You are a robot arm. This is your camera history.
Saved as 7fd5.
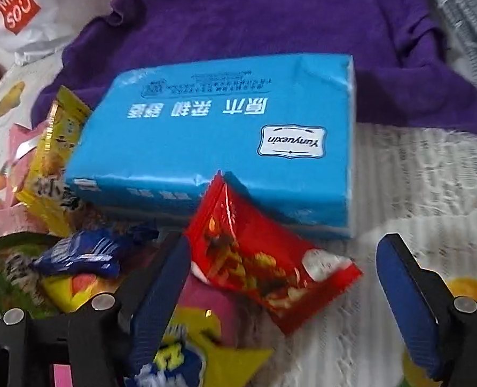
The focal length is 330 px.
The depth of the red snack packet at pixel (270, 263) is 13 cm.
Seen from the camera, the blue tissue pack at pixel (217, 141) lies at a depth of 14 cm.
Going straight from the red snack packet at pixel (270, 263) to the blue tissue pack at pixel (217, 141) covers 6 cm.
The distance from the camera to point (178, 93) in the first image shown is 17 cm.
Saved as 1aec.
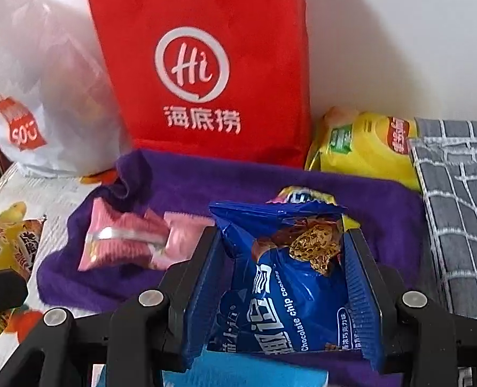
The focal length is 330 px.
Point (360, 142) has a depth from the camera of 36 cm.
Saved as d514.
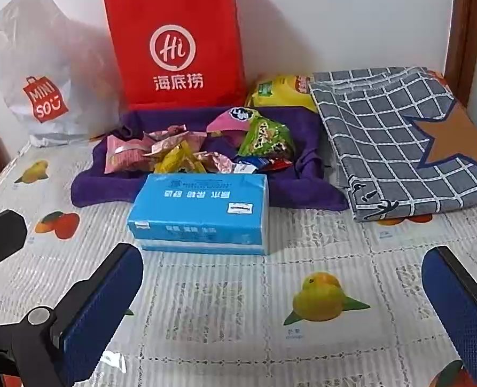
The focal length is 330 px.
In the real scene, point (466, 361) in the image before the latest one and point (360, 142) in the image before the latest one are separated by 33 cm, point to point.
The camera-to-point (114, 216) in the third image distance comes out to 45 cm.
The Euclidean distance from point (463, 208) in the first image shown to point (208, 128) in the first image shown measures 14 cm.
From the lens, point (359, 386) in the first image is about 13 cm away.
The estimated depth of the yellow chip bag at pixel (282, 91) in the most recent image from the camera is 59 cm.
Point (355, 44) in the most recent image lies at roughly 60 cm from the camera.
